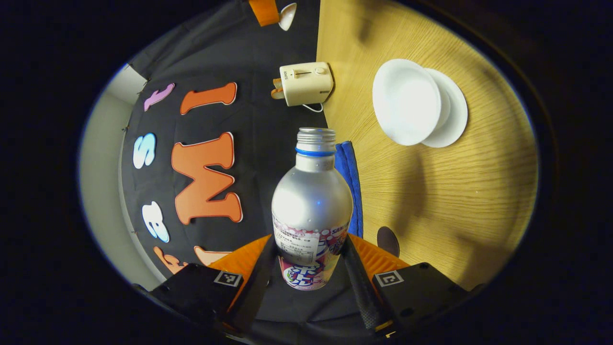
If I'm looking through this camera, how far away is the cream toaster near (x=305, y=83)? about 12.2 in
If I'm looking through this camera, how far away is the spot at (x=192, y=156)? about 15.1 in
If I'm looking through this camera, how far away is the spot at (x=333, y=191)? about 3.4 in
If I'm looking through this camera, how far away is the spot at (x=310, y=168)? about 3.4 in
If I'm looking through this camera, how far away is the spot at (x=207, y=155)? about 15.5 in
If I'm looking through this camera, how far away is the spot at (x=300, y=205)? about 3.2 in
